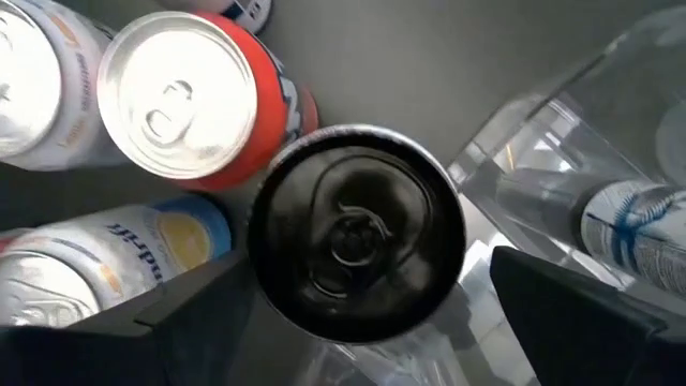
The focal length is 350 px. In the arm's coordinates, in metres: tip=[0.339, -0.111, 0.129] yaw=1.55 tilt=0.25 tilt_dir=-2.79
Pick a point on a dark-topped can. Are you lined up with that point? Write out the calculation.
Dark-topped can: at (357, 233)
Where the gripper would land: (375, 253)
Offset right in the image: about -0.006 m
Offset up in the image: about 0.006 m
Image right, in the arm's axes = (cos(yaw), sin(yaw)) = (cos(1.55), sin(1.55)) = (0.021, 1.000)
Image up, in the arm's axes = (-sin(yaw), cos(yaw)) = (-1.000, 0.021)
Move = offset right * image right + offset up * image up = -0.006 * (0.021, 1.000) + 0.006 * (-1.000, 0.021) = (-0.006, -0.006) m
Target = tip + move = (0.339, -0.111) + (-0.006, -0.006) = (0.333, -0.117) m
Distance to move = sqrt((-0.006)^2 + (-0.006)^2) = 0.008 m
Lined up (within 0.02 m)? 0.008 < 0.02, so yes
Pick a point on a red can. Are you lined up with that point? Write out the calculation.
Red can: at (204, 102)
Where the gripper would land: (375, 253)
Offset right in the image: about -0.058 m
Offset up in the image: about 0.048 m
Image right, in the arm's axes = (cos(yaw), sin(yaw)) = (cos(1.55), sin(1.55)) = (0.021, 1.000)
Image up, in the arm's axes = (-sin(yaw), cos(yaw)) = (-1.000, 0.021)
Move = offset right * image right + offset up * image up = -0.058 * (0.021, 1.000) + 0.048 * (-1.000, 0.021) = (-0.049, -0.057) m
Target = tip + move = (0.339, -0.111) + (-0.049, -0.057) = (0.290, -0.168) m
Distance to move = sqrt((-0.049)^2 + (-0.057)^2) = 0.075 m
Lined up (within 0.02 m)? 0.075 >= 0.02, so no
